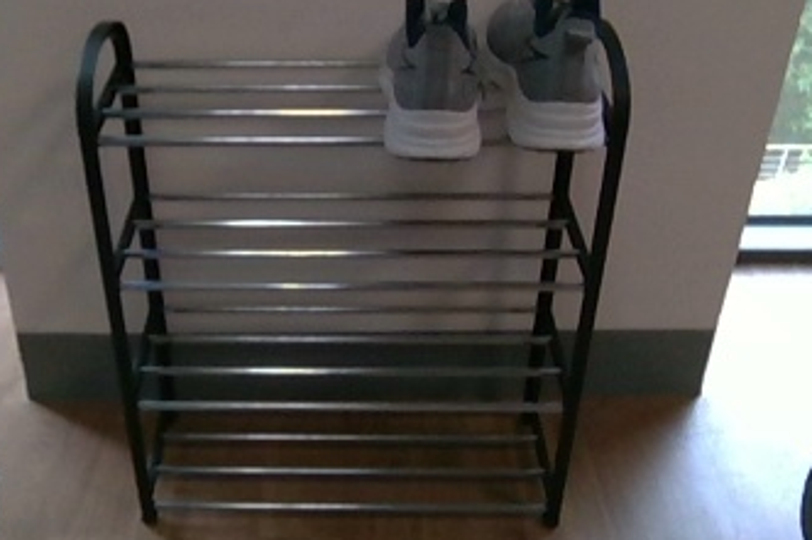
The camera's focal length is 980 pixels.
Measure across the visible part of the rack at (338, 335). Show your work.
Actual size ≈ 49.9 cm
Edge pixels: (101, 273), (602, 273)
Apparent size = 602 - 101 = 501 px
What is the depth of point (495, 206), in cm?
109.1
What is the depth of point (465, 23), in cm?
86.1
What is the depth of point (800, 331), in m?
1.363
